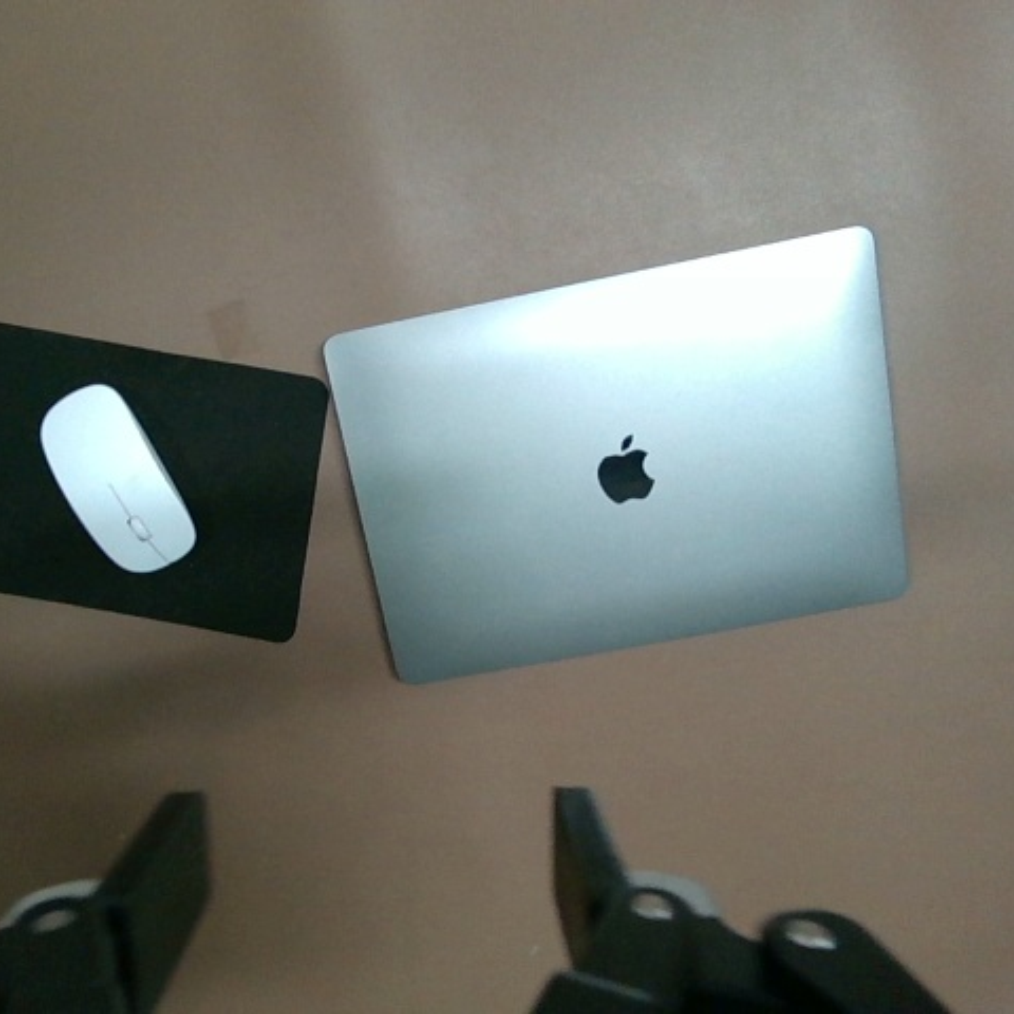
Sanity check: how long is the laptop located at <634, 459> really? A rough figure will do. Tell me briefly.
close to 30 centimetres
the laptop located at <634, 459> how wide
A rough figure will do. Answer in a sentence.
That'd be about 21 centimetres.
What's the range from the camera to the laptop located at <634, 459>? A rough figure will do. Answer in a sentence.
The laptop located at <634, 459> sits about 46 centimetres away.
